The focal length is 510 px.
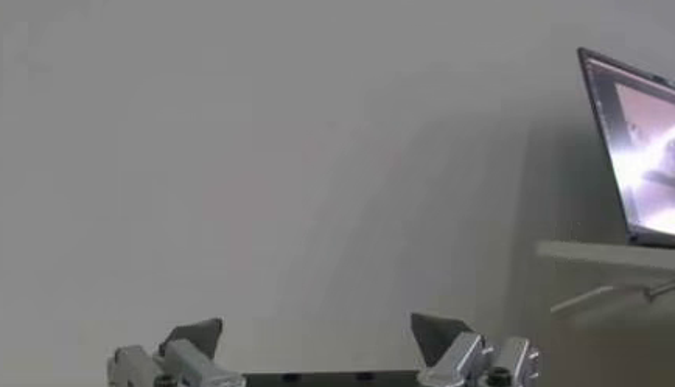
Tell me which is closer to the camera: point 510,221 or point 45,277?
point 45,277

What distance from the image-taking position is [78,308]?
1.551 feet

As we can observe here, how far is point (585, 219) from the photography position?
698 millimetres

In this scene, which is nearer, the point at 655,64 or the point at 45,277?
the point at 45,277

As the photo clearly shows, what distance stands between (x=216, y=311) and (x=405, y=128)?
0.970 ft

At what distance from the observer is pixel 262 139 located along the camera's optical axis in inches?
21.32

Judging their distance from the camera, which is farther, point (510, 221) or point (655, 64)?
point (655, 64)

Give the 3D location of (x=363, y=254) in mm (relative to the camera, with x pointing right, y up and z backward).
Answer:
(28, -69, -580)

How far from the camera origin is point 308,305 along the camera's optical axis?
55.5 centimetres

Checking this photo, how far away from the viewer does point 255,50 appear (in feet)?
1.77

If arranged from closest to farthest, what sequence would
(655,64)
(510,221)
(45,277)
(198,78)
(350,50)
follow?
(45,277)
(198,78)
(350,50)
(510,221)
(655,64)

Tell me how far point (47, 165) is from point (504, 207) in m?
0.52

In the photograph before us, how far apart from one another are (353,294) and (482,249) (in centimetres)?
17.8

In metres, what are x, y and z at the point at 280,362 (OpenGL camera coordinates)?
(-0.062, -0.183, -0.542)

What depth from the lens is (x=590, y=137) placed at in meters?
0.71

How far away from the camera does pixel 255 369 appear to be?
533 mm

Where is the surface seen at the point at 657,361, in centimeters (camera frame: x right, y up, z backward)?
(31.3, -16.5, -51.3)

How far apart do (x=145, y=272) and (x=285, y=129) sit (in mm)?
207

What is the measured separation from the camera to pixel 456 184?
628 millimetres

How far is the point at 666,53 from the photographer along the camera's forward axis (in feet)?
2.53

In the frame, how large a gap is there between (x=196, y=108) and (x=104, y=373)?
0.915 feet

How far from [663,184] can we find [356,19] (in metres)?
0.39

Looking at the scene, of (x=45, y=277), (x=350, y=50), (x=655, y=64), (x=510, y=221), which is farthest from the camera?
(x=655, y=64)
